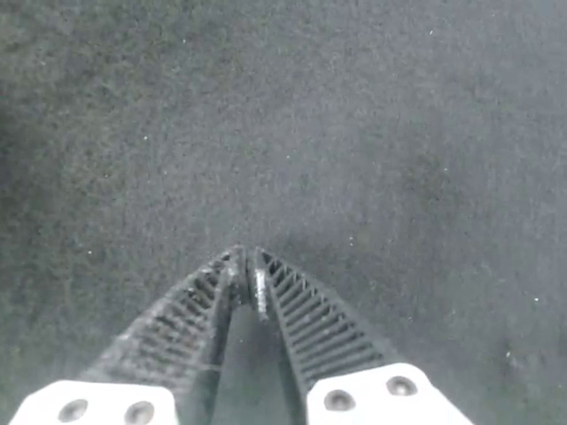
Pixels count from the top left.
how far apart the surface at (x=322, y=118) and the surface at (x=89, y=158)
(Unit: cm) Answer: My estimate is 9.7 centimeters.
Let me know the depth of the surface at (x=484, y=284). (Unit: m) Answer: Maybe 0.196 meters.
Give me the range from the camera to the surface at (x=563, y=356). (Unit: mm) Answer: About 206 millimeters.
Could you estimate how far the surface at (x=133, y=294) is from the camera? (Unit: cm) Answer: The camera is 14.1 centimeters from the surface at (x=133, y=294).
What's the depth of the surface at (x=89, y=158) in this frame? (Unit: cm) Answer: Approximately 14.4 centimeters.
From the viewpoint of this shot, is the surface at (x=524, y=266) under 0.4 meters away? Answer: Yes.
